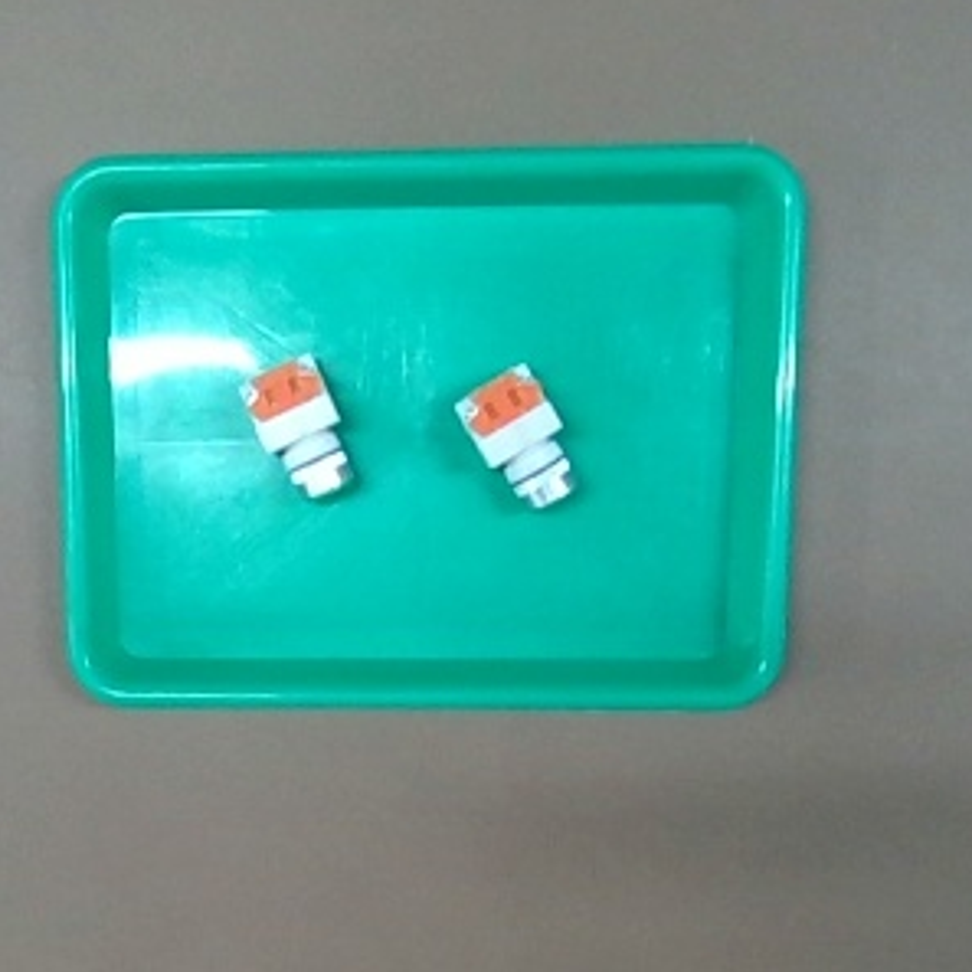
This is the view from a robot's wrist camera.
Input: depth of the green tray
Answer in a sentence.
Output: The z-distance from the camera to the green tray is 58.9 centimetres.
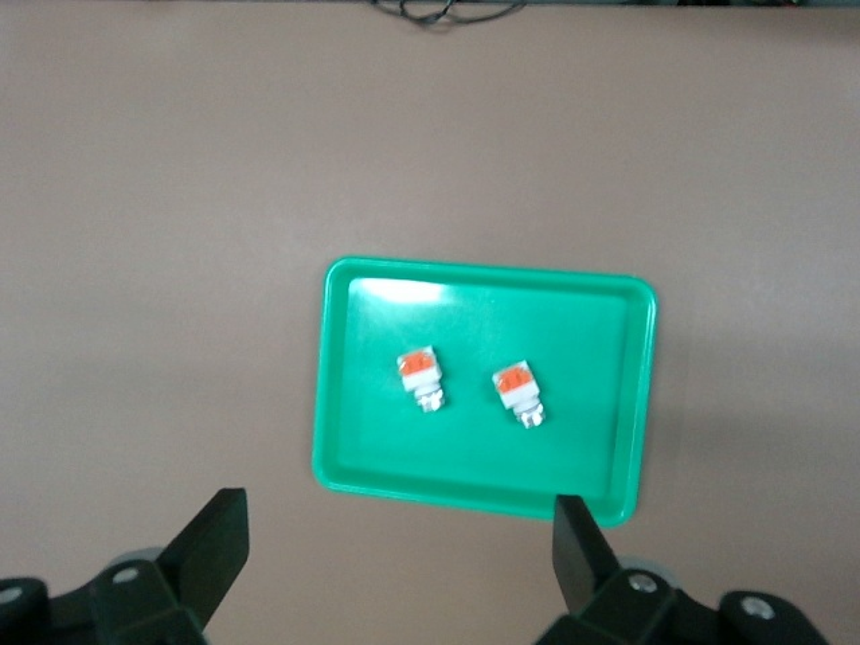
Input: depth of the green tray
Answer in a sentence.
Output: The z-distance from the camera to the green tray is 54.0 centimetres.
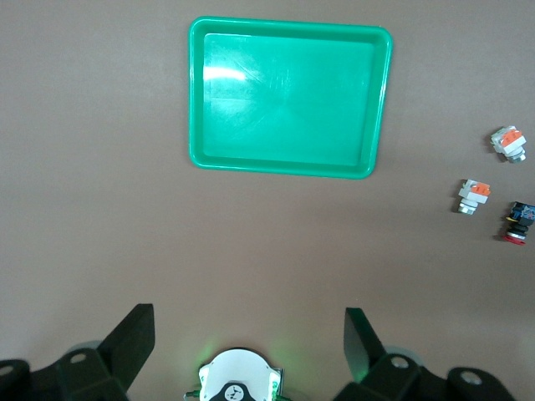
Input: depth of the green tray
Answer in a sentence.
Output: The z-distance from the camera to the green tray is 57.8 centimetres.
